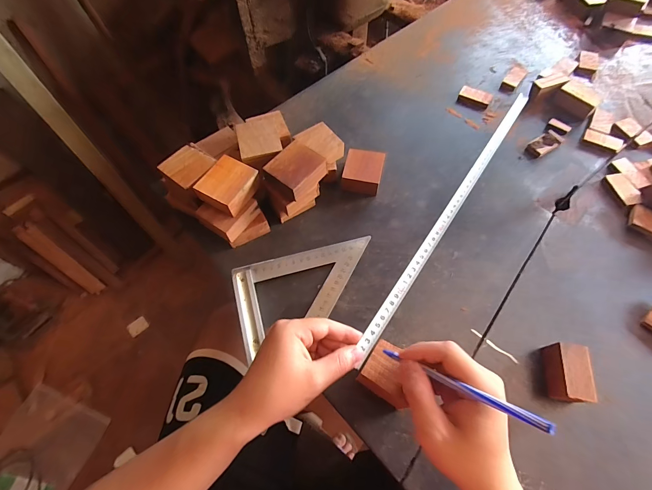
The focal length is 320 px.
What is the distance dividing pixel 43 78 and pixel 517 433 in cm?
140.7

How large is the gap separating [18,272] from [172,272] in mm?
632

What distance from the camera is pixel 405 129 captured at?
0.53 metres

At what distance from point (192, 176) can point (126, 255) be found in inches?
51.77

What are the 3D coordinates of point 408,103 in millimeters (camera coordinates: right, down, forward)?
(146, -251, 562)

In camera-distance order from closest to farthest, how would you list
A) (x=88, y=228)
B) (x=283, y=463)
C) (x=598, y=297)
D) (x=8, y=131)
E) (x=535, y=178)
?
(x=598, y=297)
(x=535, y=178)
(x=283, y=463)
(x=8, y=131)
(x=88, y=228)

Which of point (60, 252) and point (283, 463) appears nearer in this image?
point (283, 463)

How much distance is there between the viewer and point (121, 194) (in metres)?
1.03

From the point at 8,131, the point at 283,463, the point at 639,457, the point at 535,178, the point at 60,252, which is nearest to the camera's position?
the point at 639,457

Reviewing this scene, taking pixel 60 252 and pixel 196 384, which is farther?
pixel 60 252

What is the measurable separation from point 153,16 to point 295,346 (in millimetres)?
1266

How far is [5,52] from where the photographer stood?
0.67 meters

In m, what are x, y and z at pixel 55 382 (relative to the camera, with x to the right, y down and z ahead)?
(-0.952, 0.483, 1.111)

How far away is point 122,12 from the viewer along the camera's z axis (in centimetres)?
97.1

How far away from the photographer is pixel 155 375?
1.20 meters

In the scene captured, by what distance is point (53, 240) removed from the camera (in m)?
1.15

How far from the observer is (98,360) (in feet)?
3.81

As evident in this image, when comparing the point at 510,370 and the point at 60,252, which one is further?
the point at 60,252

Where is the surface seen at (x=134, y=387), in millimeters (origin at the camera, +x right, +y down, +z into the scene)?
(-706, 522, 1163)

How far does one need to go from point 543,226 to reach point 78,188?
1.49 metres

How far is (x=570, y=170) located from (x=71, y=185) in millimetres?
1517

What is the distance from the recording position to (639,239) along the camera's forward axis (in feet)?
1.46

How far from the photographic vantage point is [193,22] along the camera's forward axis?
0.97 m
